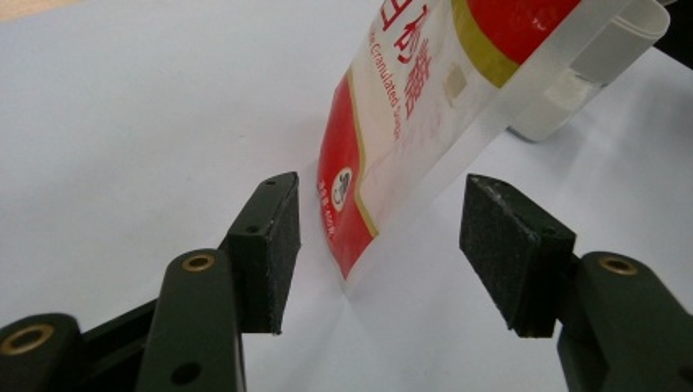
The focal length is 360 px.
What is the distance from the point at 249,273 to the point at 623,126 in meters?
0.407

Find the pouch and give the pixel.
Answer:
[409,123]

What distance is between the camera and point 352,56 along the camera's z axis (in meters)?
0.295

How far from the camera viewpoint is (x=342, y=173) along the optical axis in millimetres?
171

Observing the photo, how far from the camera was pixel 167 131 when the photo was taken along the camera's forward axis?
0.211 metres

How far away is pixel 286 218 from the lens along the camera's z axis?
9.2 cm

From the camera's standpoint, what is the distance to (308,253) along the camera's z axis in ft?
0.630

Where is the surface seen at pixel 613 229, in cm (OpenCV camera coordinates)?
(20.4, 2.5, 26.8)

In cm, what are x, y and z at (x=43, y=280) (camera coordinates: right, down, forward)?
(-13.4, 3.7, 15.5)

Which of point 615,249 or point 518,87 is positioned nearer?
point 518,87

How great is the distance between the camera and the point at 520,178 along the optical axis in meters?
0.270

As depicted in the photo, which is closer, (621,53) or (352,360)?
(352,360)

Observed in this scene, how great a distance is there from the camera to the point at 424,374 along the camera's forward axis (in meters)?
0.175

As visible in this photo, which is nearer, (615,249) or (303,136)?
(303,136)

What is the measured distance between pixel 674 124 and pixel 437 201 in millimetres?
324

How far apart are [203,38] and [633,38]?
283 millimetres

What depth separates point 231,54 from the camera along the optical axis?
0.259m

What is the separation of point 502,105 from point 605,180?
0.891 feet
